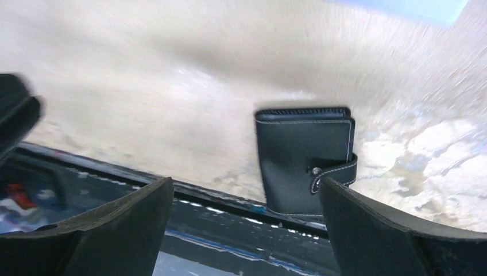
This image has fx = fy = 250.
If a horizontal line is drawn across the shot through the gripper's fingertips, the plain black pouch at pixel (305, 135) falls above it.
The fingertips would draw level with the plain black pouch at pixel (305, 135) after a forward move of 5.8 centimetres.
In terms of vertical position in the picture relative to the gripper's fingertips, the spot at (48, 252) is further down.
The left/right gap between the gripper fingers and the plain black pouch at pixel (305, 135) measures 4.8 centimetres to the right.
